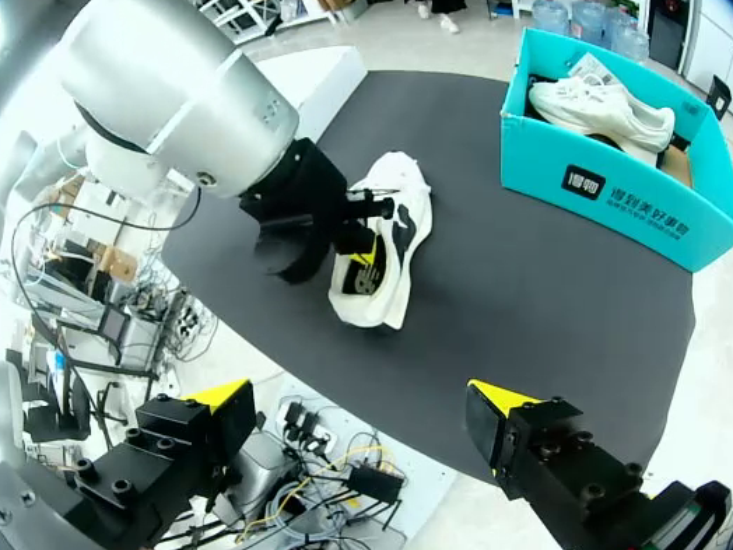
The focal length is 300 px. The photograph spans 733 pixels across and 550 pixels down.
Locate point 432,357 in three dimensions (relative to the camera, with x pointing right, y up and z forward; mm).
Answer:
(91, -113, 389)

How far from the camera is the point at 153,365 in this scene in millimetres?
1611

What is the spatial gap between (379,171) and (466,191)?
0.14 metres

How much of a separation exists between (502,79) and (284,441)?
2.32 meters

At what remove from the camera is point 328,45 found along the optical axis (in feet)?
7.62

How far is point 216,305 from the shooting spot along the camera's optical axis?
0.56 metres

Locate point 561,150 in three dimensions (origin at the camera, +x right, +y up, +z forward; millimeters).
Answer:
(240, 154, 282)

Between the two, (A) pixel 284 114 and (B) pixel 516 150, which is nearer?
(A) pixel 284 114

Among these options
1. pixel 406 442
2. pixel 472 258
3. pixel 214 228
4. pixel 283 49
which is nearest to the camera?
pixel 406 442

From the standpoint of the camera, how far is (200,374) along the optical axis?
1500 mm

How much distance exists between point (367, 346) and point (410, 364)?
70 mm

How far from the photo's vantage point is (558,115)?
0.38 meters

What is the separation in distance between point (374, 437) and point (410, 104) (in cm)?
105.1

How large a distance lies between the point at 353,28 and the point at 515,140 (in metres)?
3.14

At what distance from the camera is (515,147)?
0.33m

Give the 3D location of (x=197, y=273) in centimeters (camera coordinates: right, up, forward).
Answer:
(-39.9, 0.5, 62.1)

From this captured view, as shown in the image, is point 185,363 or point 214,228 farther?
point 185,363

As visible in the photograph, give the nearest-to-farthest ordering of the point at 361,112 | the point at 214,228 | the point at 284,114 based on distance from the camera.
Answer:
the point at 284,114 < the point at 361,112 < the point at 214,228

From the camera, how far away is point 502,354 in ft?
1.17

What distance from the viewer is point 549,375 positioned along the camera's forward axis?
0.32m

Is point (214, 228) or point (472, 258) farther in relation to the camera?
point (214, 228)

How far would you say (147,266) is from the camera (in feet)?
6.25

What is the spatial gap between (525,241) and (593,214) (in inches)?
4.93
